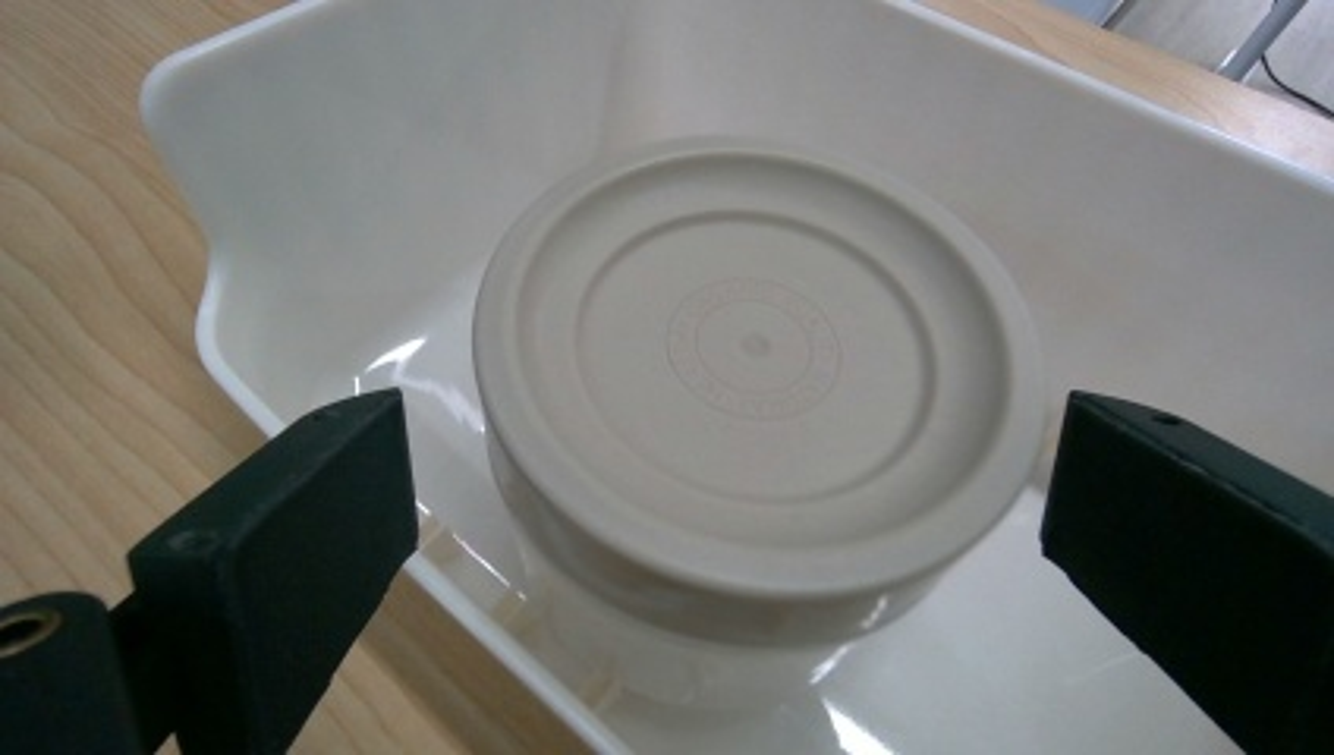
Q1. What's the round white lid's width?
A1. 76 millimeters.

